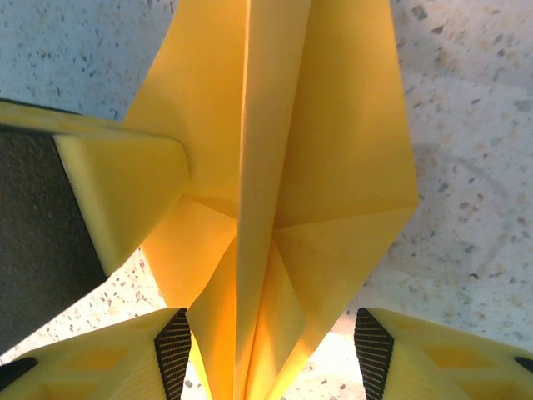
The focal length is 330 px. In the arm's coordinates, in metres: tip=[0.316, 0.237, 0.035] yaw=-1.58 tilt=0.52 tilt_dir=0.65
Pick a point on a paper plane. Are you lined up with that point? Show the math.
Paper plane: at (333, 150)
Where the gripper would land: (272, 324)
Gap right in the picture ≈ 0.016 m
Gap up in the picture ≈ 0.049 m
Picture right, in the arm's axes = (cos(yaw), sin(yaw)) = (cos(-1.58), sin(-1.58)) = (-0.009, -1.000)
Picture up, in the arm's axes = (-sin(yaw), cos(yaw)) = (1.000, -0.009)
Move = gap right × picture right + gap up × picture up = 0.016 × (-0.009, -1.000) + 0.049 × (1.000, -0.009) = (0.049, -0.016) m
Target = tip + move = (0.316, 0.237) + (0.049, -0.016) = (0.365, 0.221) m
Length of the move = √(0.049² + (-0.016)²) = 0.052 m
Lined up (within 0.02 m)? 0.052 ≥ 0.02, so no
